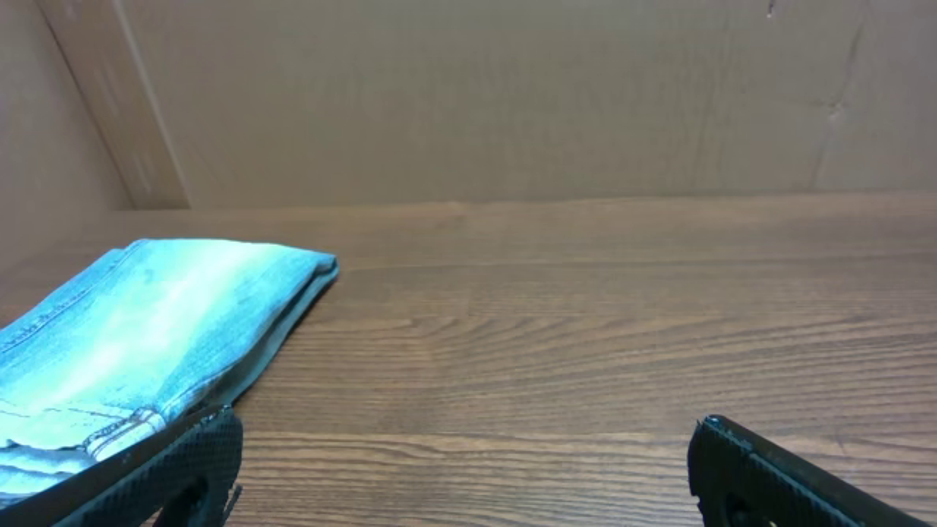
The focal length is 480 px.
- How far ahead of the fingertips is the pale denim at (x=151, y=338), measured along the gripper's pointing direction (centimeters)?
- 20.1 cm
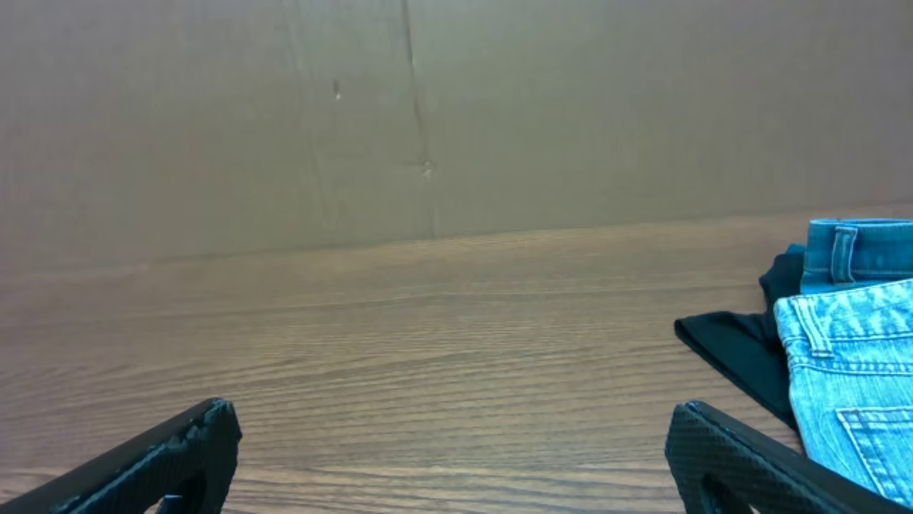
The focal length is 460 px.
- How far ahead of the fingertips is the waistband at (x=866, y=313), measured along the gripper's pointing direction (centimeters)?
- 19.8 cm
